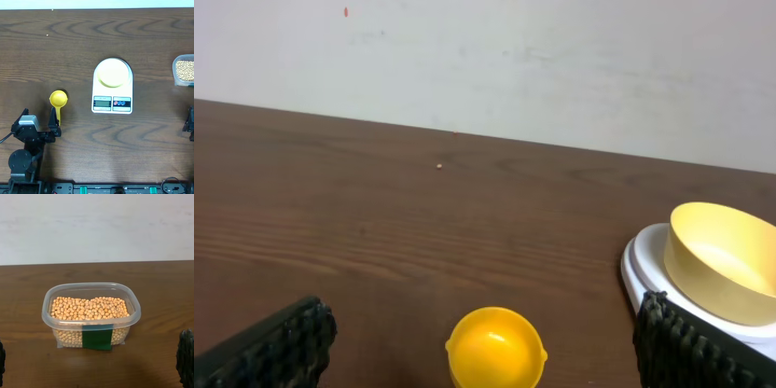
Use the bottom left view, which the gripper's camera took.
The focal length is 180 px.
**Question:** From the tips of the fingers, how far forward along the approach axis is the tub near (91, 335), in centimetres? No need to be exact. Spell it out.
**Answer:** fifteen centimetres

